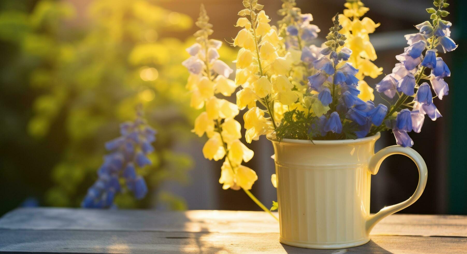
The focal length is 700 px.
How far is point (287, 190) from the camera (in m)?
0.58
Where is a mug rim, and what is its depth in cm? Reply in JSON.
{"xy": [326, 141], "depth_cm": 55.0}
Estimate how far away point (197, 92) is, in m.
0.61
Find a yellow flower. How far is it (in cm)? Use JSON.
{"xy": [256, 124], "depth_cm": 57.0}
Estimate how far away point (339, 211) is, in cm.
56.9
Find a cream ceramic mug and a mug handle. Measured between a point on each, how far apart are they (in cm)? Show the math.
Cream ceramic mug: pixel (332, 190), depth ≈ 56.5 cm
Mug handle: pixel (418, 191), depth ≈ 56.3 cm
Gap in the image plane ≈ 6.9 cm
Depth gap = 56.5 − 56.3 = 0.2 cm
Distance = √(gap in the image plane² + depth gap²) = √(6.9² + 0.2²) = 6.9 cm
